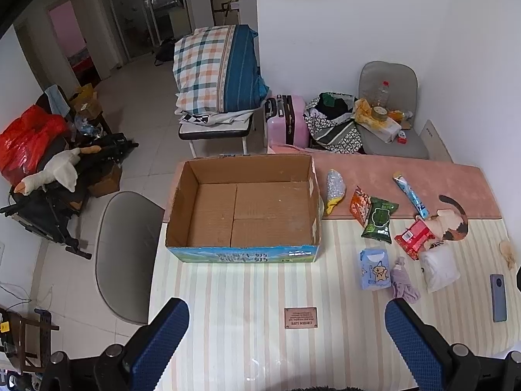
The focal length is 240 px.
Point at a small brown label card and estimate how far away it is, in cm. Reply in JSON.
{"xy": [304, 316], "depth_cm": 51.3}
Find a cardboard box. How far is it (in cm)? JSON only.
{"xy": [236, 209], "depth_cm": 63.0}
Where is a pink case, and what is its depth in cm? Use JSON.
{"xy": [287, 127], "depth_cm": 117.9}
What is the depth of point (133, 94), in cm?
222.2
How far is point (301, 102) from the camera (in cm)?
122.4
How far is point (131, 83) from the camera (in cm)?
238.2
